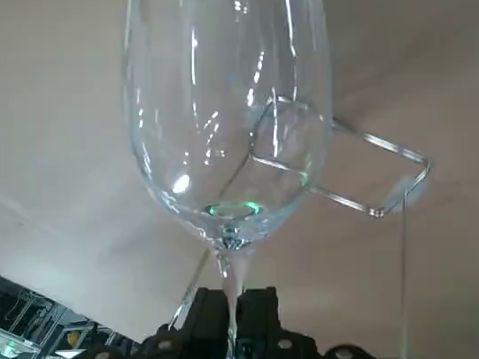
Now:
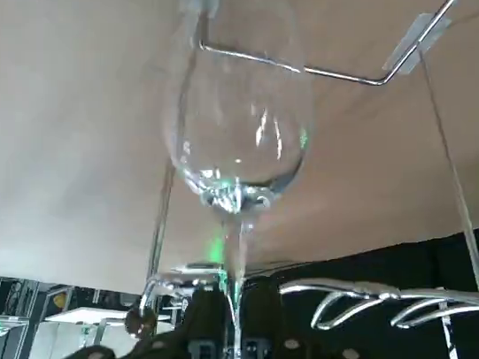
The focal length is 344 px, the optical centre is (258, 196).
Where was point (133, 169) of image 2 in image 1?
[184, 233]
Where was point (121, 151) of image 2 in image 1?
[180, 218]
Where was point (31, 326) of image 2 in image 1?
[39, 356]
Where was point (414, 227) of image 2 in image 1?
[417, 347]
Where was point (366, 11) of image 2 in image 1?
[366, 167]
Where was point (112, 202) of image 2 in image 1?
[160, 254]
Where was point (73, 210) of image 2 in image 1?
[127, 253]
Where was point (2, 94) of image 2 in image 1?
[117, 163]
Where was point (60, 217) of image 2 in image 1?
[114, 256]
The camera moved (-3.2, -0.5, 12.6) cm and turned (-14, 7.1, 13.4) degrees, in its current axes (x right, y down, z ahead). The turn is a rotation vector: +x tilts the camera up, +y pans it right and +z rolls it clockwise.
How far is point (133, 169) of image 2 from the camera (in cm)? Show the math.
Match in image 1: (184, 233)
Lens distortion: small
Corrected for the turn = (184, 233) rotated by (14, -7.1, -13.4) degrees = (140, 171)
Shift in x = 140 - 133 = 7 px, too small to triangulate
Depth by eye ≈ 54.0 cm
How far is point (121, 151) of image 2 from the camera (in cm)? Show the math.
Match in image 1: (180, 218)
Lens distortion: small
Corrected for the turn = (180, 218) rotated by (14, -7.1, -13.4) degrees = (131, 157)
Shift in x = 131 - 121 = 10 px
Pixels from centre = 131 - 258 = -127 px
Depth = (focal length × move right - pixels from centre × move ahead) / shift = (344 × (-3.2) - (-127) × 12.6) / 10 = (-1100.8 - (-1600.2)) / 10 = 499.4 / 10 = 49.9 cm
